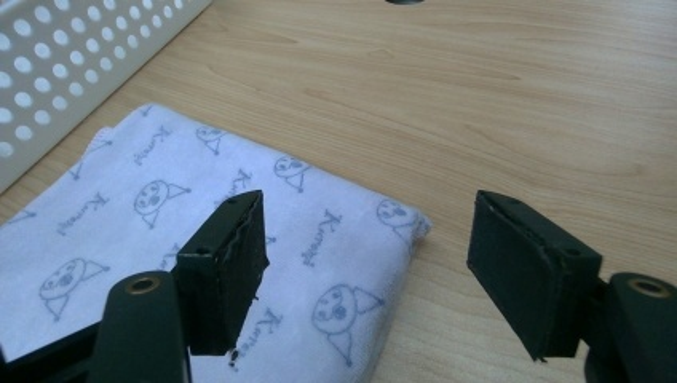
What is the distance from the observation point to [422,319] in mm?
158

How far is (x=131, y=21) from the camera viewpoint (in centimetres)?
26.4

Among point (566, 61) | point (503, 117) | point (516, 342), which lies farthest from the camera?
point (566, 61)

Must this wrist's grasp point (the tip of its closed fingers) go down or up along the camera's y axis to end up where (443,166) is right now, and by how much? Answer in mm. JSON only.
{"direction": "up", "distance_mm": 21}

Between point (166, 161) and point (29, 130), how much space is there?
11.4 centimetres

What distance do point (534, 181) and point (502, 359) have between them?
0.099 m

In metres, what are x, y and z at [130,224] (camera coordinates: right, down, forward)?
(-0.104, 0.017, 0.173)

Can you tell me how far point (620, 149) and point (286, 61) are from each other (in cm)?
23.2

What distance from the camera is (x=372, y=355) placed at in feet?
0.435

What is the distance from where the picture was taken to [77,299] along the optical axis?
0.151m

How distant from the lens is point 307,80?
0.855 ft

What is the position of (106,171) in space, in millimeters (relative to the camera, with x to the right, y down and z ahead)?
(-128, -11, 190)

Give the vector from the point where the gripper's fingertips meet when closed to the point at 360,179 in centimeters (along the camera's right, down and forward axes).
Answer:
(0.4, -1.3, 9.2)

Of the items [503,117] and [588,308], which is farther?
[503,117]

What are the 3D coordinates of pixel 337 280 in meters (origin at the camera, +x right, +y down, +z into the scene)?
(0.000, 0.037, 0.143)

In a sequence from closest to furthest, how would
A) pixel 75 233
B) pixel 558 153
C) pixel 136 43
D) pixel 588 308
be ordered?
pixel 588 308, pixel 75 233, pixel 558 153, pixel 136 43

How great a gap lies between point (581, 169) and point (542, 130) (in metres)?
0.034

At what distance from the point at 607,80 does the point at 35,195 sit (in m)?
0.384

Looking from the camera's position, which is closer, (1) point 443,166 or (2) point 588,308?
(2) point 588,308

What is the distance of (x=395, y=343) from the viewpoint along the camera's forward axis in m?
0.153

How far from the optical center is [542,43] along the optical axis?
260mm

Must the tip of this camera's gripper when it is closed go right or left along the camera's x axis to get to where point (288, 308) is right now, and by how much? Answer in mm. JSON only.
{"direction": "left", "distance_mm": 29}

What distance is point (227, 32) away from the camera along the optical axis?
30.8cm

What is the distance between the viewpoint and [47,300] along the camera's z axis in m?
0.152

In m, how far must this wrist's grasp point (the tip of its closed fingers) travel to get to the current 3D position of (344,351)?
0.055

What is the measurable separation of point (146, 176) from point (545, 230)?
0.188m

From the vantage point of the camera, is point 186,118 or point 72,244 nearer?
point 72,244
